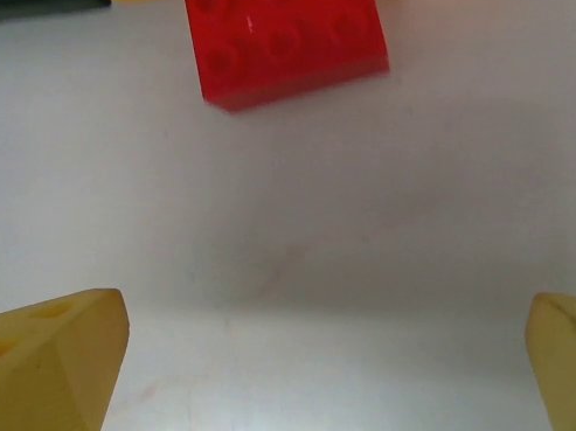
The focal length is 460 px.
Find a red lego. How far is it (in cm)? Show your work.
Position in the image: (280, 39)
Opposite edges: (195, 56), (379, 21)
Apparent size = √((379 − 195)² + (56 − 21)²) = 187 px
Real size ≈ 4.7 cm
Depth = focal length × real size / apparent size = 460 × 4.7 / 187 = 11.6 cm
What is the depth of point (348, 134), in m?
0.127
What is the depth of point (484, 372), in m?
0.114
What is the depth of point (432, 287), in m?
0.119
